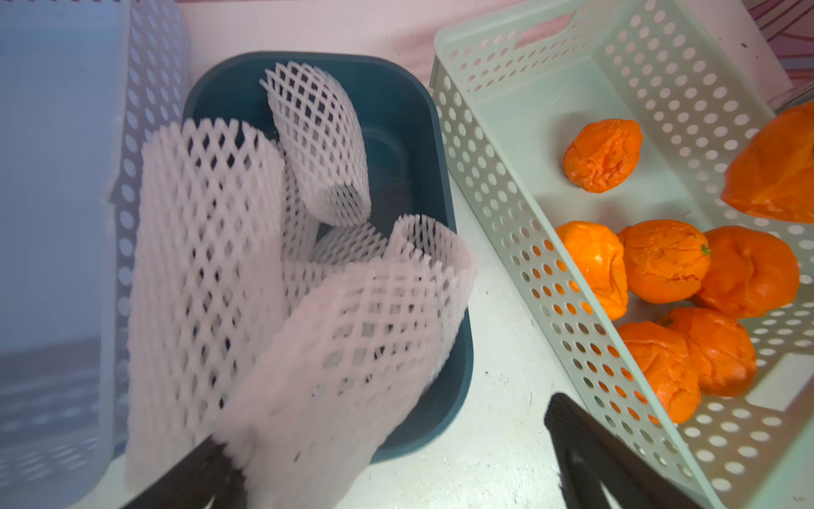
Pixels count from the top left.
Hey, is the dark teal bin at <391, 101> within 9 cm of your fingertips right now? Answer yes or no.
no

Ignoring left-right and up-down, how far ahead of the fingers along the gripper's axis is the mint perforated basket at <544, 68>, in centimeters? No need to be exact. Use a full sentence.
Projected onto the approach axis, the distance from the fingertips to the mint perforated basket at <544, 68> comes to 29 cm.

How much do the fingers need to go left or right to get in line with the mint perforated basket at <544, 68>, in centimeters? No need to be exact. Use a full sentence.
Measured sideways from the fingers, the position of the mint perforated basket at <544, 68> is 15 cm right.

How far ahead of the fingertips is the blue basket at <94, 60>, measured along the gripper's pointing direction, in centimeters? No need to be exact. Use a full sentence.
Moving straight along its axis, the tool tip reaches the level of the blue basket at <94, 60> after 22 cm.

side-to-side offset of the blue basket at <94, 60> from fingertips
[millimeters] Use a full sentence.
The arm's lateral step to align the jaws with the blue basket at <94, 60> is 265 mm left.

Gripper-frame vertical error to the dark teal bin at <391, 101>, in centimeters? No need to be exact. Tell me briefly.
Move the gripper 8 cm up.

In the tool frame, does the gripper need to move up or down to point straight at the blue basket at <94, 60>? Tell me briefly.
It's up in the gripper's frame.

